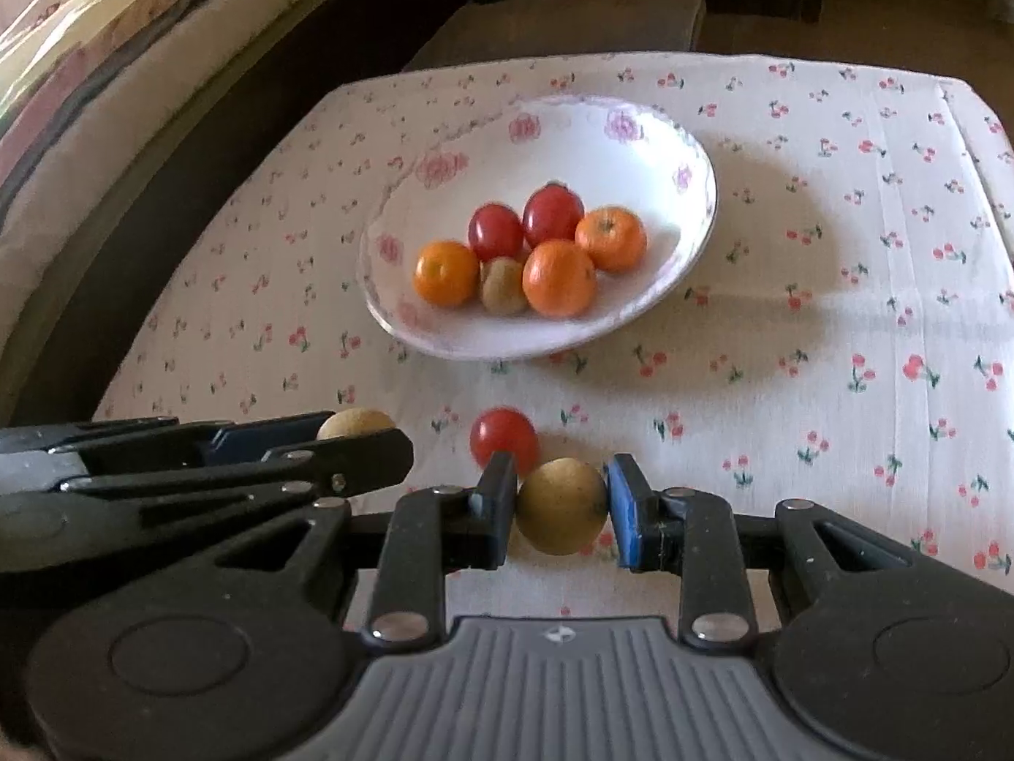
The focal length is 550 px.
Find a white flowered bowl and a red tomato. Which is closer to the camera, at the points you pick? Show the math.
White flowered bowl: pixel (617, 152), depth ~ 30.4 cm
Red tomato: pixel (499, 429), depth ~ 21.4 cm
Comparison: 21.4 < 30.4
Answer: red tomato
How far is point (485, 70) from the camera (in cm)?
42.1
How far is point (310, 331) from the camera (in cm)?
29.7
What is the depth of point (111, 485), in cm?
9.2
